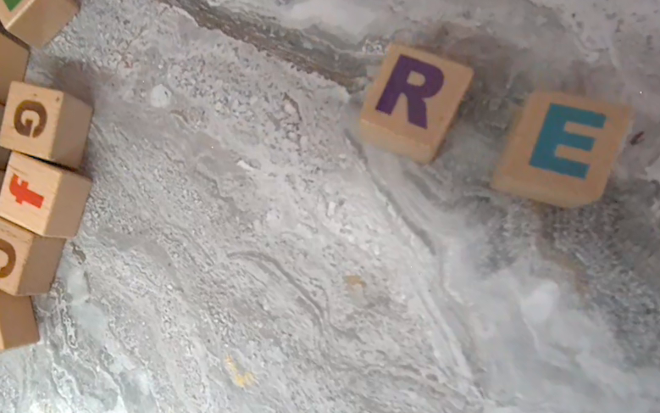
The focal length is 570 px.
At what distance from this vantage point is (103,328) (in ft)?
0.85

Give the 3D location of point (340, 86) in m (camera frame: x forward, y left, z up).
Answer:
(0.262, -0.001, 0.047)

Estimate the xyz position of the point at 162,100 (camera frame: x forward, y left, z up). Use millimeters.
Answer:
(268, 79, 48)

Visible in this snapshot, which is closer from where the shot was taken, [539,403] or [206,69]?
[539,403]

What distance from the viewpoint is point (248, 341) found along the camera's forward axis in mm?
254

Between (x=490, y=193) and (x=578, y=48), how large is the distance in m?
0.06

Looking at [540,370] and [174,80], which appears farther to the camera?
[174,80]

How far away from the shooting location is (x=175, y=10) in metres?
0.27

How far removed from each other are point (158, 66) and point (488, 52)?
0.14 meters

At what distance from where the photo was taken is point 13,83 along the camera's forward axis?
0.24 meters

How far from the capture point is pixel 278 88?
264mm

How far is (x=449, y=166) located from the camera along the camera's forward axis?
0.840 feet

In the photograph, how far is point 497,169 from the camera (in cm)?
23.7

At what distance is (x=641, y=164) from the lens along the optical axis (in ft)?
0.82

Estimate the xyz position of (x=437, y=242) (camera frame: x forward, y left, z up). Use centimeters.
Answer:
(25.3, -3.9, -1.5)

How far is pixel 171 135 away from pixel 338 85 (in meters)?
0.08

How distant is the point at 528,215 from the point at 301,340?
96 mm

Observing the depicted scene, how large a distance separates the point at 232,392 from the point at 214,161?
9.9 centimetres

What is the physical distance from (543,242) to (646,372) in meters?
0.05

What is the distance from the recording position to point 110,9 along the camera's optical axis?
0.899ft
